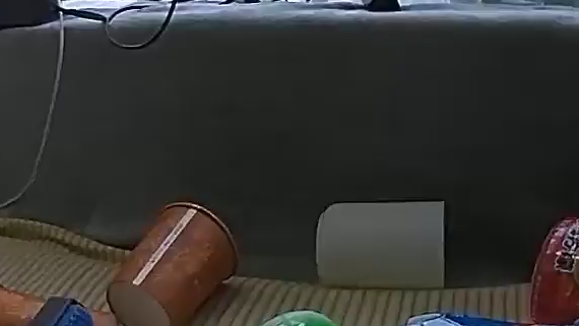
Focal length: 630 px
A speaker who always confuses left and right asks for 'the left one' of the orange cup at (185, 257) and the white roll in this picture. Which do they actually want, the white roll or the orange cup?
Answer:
the white roll
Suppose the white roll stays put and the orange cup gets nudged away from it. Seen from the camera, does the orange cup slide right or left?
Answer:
left
